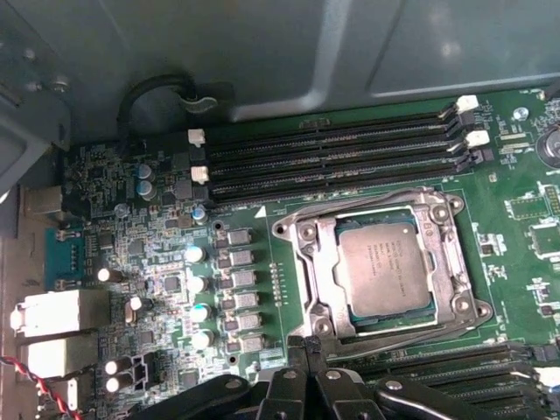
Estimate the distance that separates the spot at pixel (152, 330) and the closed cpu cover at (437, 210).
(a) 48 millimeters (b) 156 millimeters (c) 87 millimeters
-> (b)
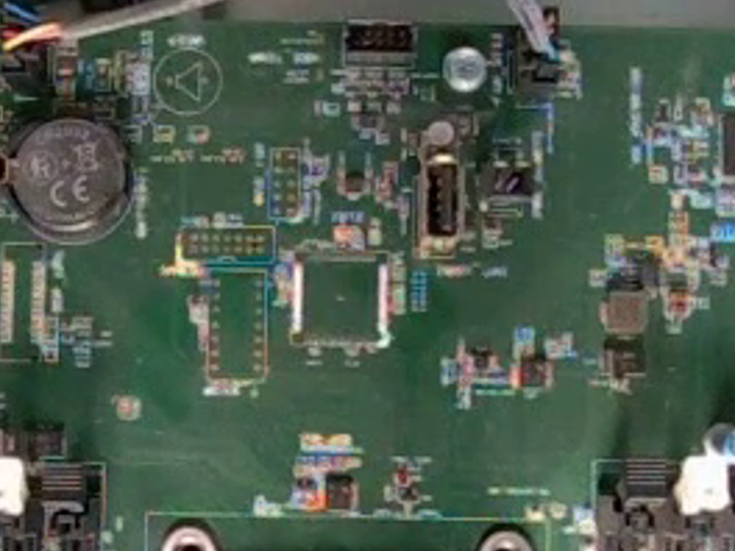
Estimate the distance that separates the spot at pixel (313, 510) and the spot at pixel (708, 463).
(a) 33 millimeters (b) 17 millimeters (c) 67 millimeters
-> (c)
